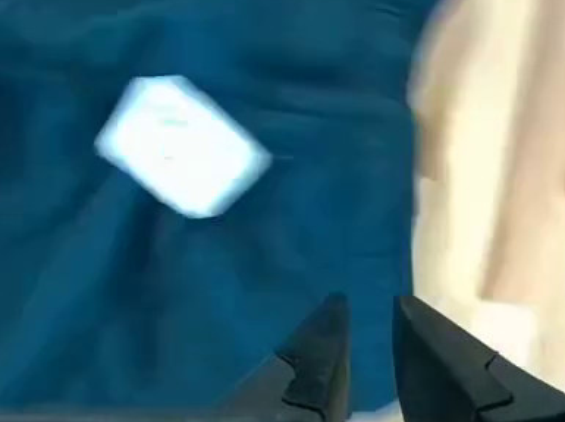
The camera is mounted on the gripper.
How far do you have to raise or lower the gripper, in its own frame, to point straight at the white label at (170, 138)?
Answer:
0.027 m up
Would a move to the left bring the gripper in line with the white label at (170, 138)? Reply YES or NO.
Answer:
YES
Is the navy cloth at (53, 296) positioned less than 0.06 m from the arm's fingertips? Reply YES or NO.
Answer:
NO
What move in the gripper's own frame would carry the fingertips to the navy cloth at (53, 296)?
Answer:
0.117 m left, 0.028 m down, 0.065 m forward
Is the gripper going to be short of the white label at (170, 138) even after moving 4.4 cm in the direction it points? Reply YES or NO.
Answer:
YES
